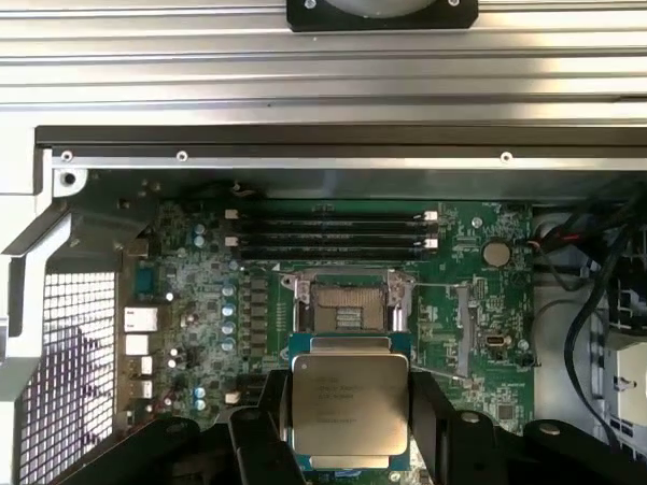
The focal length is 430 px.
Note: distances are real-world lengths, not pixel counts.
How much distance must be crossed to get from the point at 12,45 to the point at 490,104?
411mm

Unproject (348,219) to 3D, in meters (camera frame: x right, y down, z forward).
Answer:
(0.019, -0.017, 0.329)

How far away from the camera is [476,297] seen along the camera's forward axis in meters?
0.329

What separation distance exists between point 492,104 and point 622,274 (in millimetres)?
166

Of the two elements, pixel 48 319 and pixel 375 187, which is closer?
pixel 48 319

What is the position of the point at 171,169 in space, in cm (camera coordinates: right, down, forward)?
(-6.8, -3.3, 18.9)

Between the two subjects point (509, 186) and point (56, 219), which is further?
point (509, 186)

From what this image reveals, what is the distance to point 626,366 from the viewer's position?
0.799 ft

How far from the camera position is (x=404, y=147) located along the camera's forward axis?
180 mm

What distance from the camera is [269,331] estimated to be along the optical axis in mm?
327

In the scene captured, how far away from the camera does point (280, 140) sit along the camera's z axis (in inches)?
7.08

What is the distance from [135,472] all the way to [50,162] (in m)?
0.152

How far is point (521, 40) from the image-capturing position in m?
0.359

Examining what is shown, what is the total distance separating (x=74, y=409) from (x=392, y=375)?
0.622ft

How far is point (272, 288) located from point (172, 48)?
0.224m

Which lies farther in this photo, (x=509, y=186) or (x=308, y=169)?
(x=509, y=186)

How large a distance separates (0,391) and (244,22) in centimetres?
32.2

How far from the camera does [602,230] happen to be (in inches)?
12.85

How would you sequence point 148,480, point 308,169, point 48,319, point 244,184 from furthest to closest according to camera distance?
point 244,184 > point 48,319 > point 308,169 > point 148,480

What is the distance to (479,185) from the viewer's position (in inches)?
11.03

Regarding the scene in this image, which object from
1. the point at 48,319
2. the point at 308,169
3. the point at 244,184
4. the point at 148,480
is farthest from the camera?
the point at 244,184

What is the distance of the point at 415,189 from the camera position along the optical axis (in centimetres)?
29.8

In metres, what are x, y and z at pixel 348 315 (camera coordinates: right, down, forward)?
(0.019, 0.056, 0.321)
